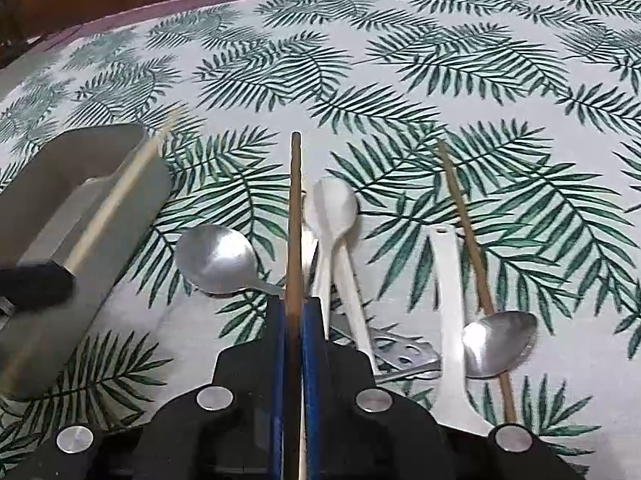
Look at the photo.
[request] If something is placed just left of the large steel spoon near (216,258) in the picture, is it on the side of the large steel spoon near (216,258) that faces the small steel spoon near (500,338)?
[reply] No.
[request] If this photo were rotated 90 degrees counterclockwise, would the large steel spoon near (216,258) be below or above the small steel spoon near (500,338)?
[reply] Below.
[request] If each half of the frame held a separate inventory, which half's inventory, left or right, would contain the tray near (122,250)?
[reply] Left.
[request] Compared with the large steel spoon near (216,258), does the small steel spoon near (500,338) have more room between it and the photo's top edge?
[reply] Yes.
[request] Bucketing x into two bins where bin 0 is the right half, which does the part of the tray near (122,250) fall in, column 1 or column 0?
[reply] Column 1.
